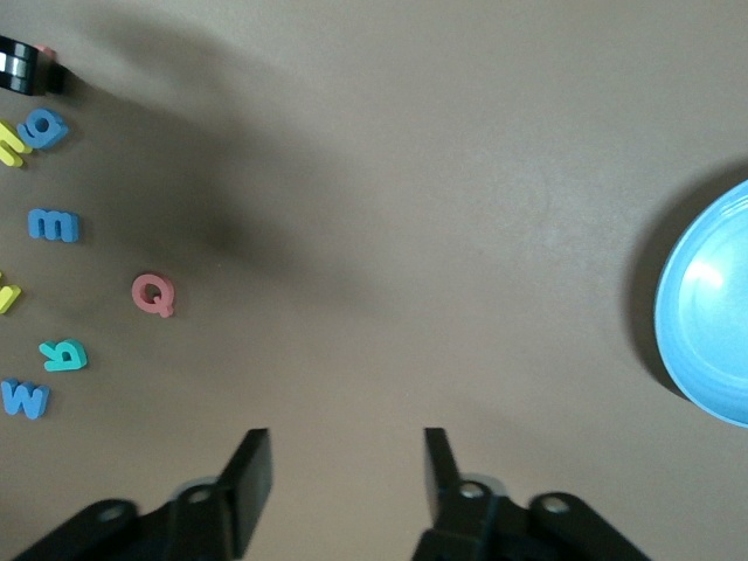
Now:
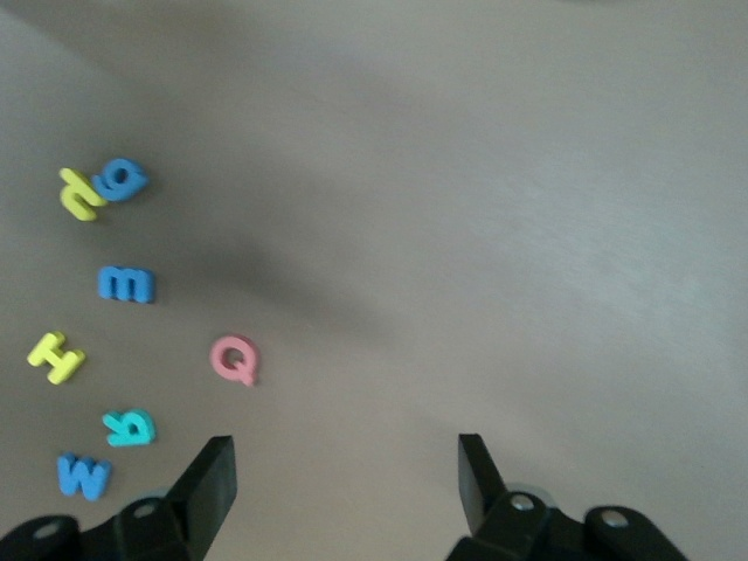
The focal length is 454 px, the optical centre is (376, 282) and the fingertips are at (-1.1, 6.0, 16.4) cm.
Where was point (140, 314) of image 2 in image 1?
[67, 252]
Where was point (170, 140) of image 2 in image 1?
[87, 93]
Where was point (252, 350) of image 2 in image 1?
[169, 287]
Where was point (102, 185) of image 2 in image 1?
[26, 133]
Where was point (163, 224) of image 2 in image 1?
[84, 171]
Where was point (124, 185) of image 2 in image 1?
[46, 134]
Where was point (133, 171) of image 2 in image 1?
[54, 121]
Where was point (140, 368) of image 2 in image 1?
[70, 302]
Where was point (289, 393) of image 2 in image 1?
[202, 325]
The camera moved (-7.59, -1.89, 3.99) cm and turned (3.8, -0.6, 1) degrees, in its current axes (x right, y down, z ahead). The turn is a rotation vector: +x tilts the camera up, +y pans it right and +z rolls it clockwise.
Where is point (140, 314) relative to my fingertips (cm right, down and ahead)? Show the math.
In image 1: (67, 252)
Lens distortion: small
With the camera's turn undone = (67, 252) rotated by (-3.8, 0.6, -1) degrees = (74, 288)
Shift in x = 74 - 140 = -66 px
Pixels from centre = 74 - 376 = -302 px
Depth = (focal length * move right - pixels from centre * move ahead) / shift = (454 * (-7.59) - (-302) * 3.99) / (-66) = (-3445.86 - (-1204.98)) / (-66) = -2240.88 / (-66) = 34.0 cm
Right of the camera ~ -17.8 cm
Down from the camera ~ 2.5 cm
Offset = (right, down, depth) - fingertips = (-17.8, 2.5, 34.0) - (-1.1, 6.0, 16.4) = (-16.7, -3.5, 17.6) cm
Would the fingertips close on that exact spot? no
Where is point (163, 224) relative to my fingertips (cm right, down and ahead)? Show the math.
In image 1: (84, 171)
Lens distortion: small
With the camera's turn undone = (84, 171) rotated by (-3.8, 0.6, -1) degrees = (93, 208)
Shift in x = 93 - 163 = -70 px
Pixels from centre = 93 - 376 = -283 px
Depth = (focal length * move right - pixels from centre * move ahead) / shift = (454 * (-7.59) - (-283) * 3.99) / (-70) = (-3445.86 - (-1129.17)) / (-70) = -2316.69 / (-70) = 33.1 cm
Right of the camera ~ -15.7 cm
Down from the camera ~ -4.2 cm
Offset = (right, down, depth) - fingertips = (-15.7, -4.2, 33.1) - (-1.1, 6.0, 16.4) = (-14.6, -10.2, 16.7) cm
Would the fingertips close on that exact spot? no
